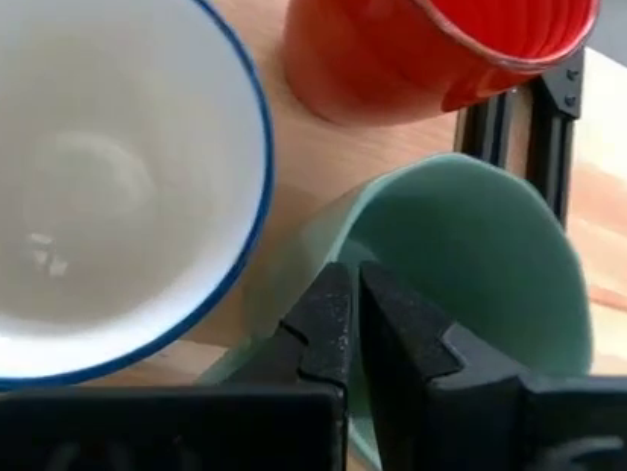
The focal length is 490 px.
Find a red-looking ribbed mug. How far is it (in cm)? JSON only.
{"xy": [466, 0], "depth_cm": 20.4}
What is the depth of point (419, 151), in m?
0.249
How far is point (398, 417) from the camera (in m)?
0.071
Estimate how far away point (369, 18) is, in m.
0.143
